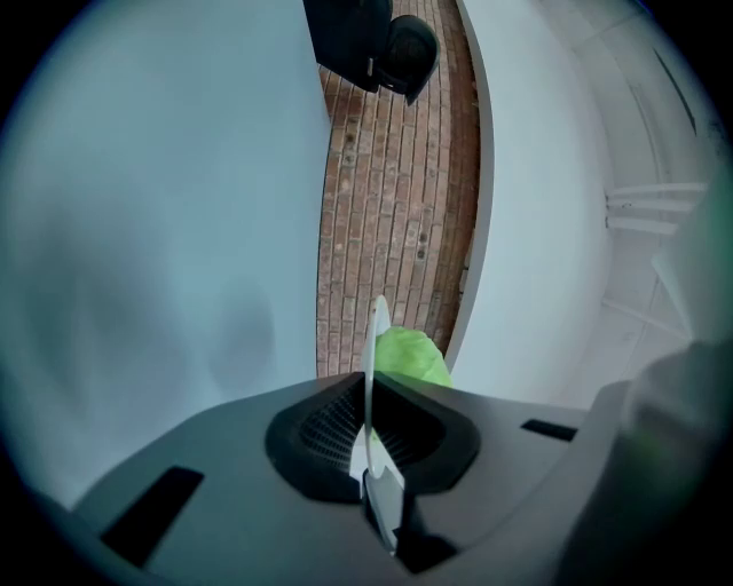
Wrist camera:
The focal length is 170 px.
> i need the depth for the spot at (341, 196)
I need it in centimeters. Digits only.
63.2
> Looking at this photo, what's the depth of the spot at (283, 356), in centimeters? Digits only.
39.2
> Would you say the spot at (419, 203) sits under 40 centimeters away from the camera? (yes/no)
No
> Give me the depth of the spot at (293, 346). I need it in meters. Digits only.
0.468
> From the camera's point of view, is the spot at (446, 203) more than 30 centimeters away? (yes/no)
Yes
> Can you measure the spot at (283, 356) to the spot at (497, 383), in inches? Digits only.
44.8
